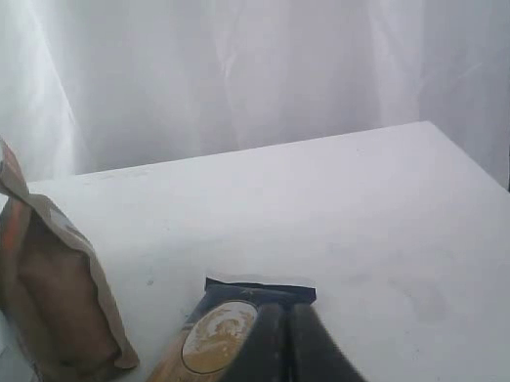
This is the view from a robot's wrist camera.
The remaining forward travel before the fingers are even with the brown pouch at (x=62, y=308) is 181mm.
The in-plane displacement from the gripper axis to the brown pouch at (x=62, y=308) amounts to 143mm to the left and 98mm down.
